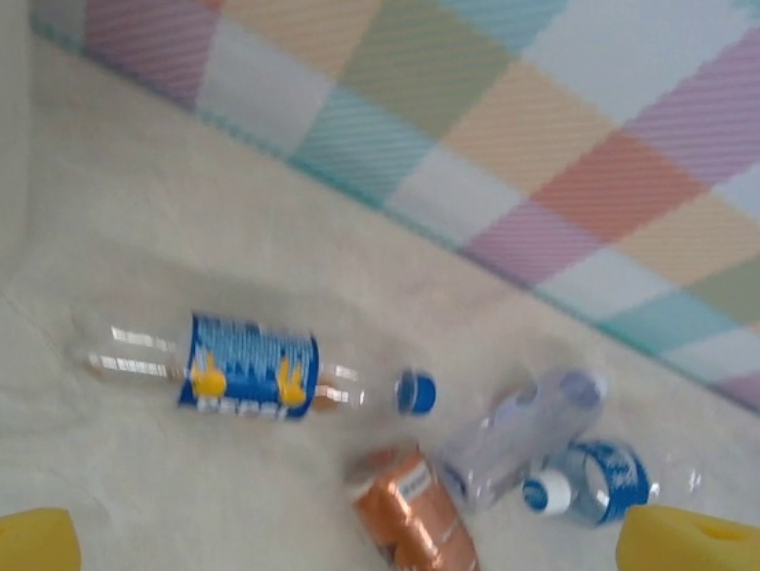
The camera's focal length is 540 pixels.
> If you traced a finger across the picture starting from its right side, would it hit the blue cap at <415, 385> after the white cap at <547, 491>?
Yes.
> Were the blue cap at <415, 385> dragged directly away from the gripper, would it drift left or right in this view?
Right.
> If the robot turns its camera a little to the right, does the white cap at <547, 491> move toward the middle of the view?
Yes.
